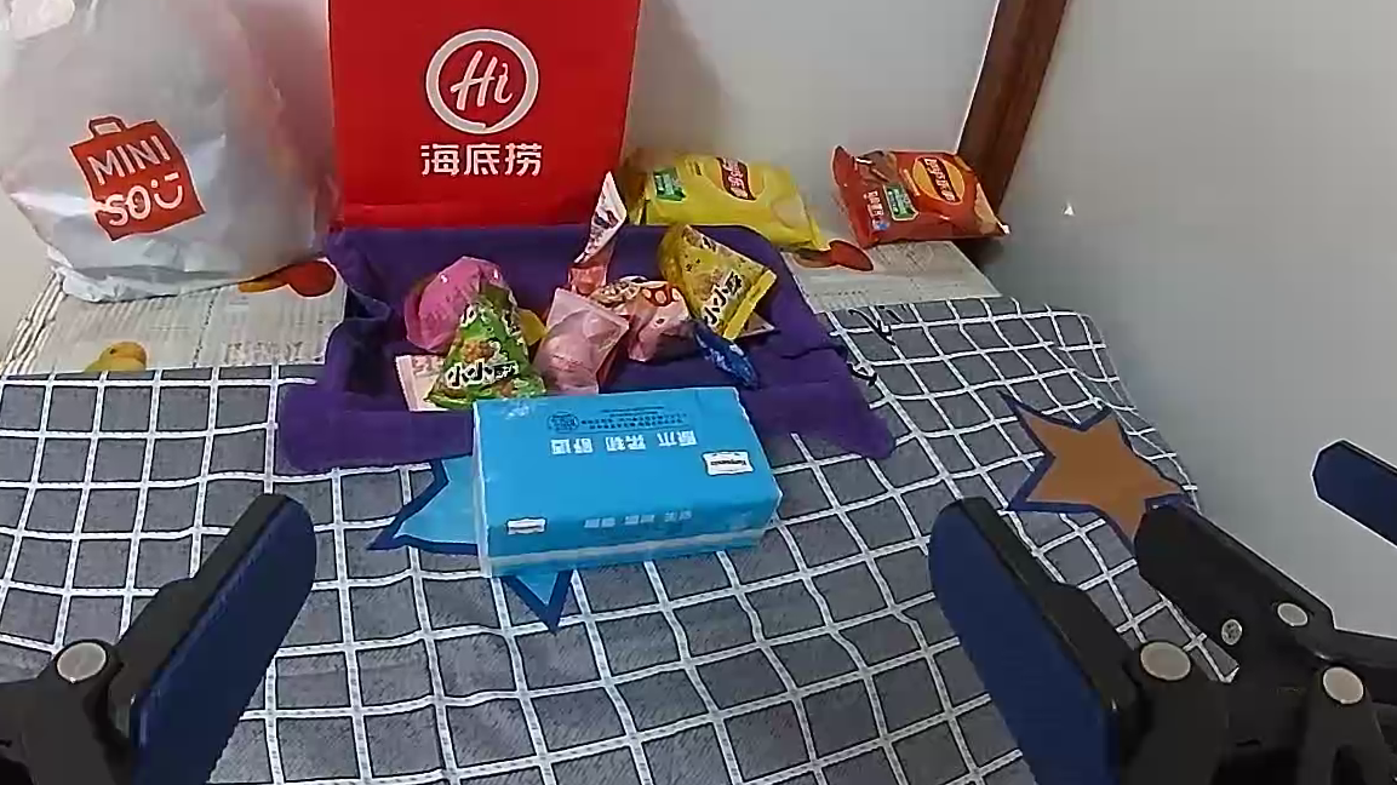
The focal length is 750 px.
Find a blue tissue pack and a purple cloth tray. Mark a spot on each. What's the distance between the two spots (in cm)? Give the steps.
Blue tissue pack: pixel (623, 480), depth ~ 36.9 cm
Purple cloth tray: pixel (381, 418), depth ~ 40.6 cm
Difference in the image plane ~ 14.0 cm
Depth difference = 40.6 - 36.9 = 3.7 cm
Total distance = sqrt(difference in the image plane**2 + depth difference**2) = sqrt(14.0**2 + 3.7**2) = 14.5 cm
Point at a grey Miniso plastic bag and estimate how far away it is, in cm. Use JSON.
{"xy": [131, 129], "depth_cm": 42.8}
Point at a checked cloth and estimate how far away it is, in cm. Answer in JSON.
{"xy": [636, 756], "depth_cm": 29.4}
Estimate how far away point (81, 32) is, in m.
0.358
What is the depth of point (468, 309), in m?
0.434
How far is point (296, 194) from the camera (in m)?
0.550
